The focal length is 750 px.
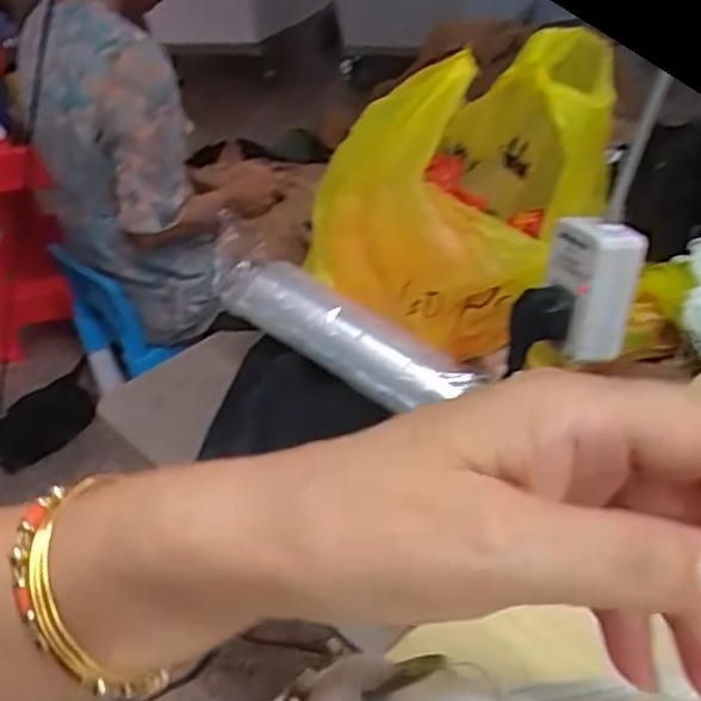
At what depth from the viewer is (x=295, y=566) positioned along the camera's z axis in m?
0.167

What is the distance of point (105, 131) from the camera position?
3.638 feet

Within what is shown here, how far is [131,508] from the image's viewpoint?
20.3 centimetres

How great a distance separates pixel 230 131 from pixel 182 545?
9.213 feet

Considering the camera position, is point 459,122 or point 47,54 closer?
point 459,122

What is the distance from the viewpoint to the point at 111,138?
1.100 m

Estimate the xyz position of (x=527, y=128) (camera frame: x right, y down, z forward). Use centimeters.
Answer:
(17.2, -21.6, 72.6)

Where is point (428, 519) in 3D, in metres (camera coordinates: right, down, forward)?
(0.016, 0.035, 0.156)

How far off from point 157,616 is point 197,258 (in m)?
1.071

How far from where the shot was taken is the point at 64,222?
140.6cm

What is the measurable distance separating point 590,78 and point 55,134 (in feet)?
2.858

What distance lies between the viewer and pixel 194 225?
3.762ft

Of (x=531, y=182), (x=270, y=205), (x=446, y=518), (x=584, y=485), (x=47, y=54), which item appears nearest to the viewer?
(x=446, y=518)

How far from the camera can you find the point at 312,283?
706 millimetres

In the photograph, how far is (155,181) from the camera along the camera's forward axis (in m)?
1.148

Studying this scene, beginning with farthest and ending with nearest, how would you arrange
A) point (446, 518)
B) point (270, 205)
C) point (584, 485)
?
point (270, 205) > point (584, 485) > point (446, 518)

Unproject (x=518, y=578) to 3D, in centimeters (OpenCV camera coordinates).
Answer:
(3.4, 4.6, 15.0)

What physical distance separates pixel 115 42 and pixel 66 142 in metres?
0.179

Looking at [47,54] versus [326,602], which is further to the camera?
[47,54]

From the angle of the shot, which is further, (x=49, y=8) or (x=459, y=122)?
(x=49, y=8)

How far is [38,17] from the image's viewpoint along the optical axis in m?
1.163

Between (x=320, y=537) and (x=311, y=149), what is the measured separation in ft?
8.134
